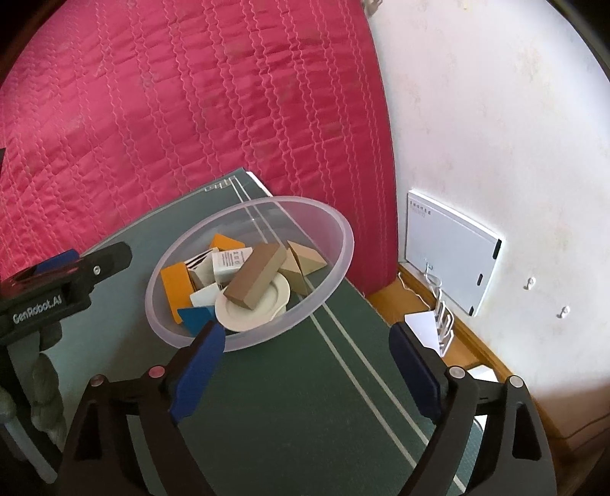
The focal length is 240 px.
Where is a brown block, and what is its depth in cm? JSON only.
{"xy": [256, 281], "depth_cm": 18.1}
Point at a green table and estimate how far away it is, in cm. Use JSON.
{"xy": [305, 420], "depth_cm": 12.9}
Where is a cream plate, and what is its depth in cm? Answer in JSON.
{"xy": [263, 305], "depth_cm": 18.5}
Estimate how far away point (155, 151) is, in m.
0.473
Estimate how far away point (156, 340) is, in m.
0.199
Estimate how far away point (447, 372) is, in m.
0.068
